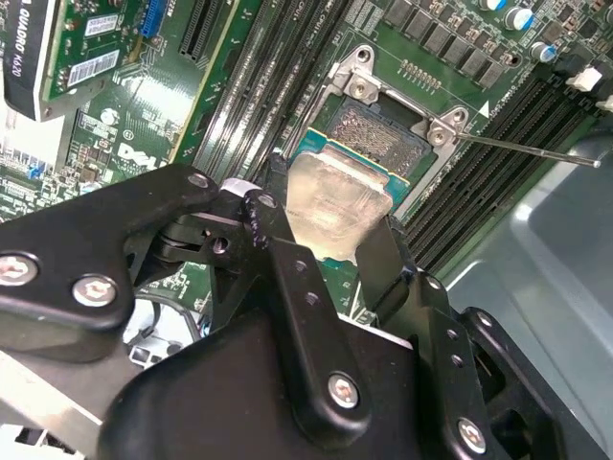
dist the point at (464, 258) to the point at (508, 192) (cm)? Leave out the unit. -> 4.8
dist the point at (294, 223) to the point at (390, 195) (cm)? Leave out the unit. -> 3.9
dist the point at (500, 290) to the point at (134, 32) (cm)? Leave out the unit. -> 21.0
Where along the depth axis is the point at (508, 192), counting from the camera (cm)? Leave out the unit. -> 20.3
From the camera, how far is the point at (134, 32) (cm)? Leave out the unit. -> 14.6
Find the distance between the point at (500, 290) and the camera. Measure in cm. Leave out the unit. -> 20.1
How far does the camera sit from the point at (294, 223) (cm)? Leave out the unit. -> 15.2
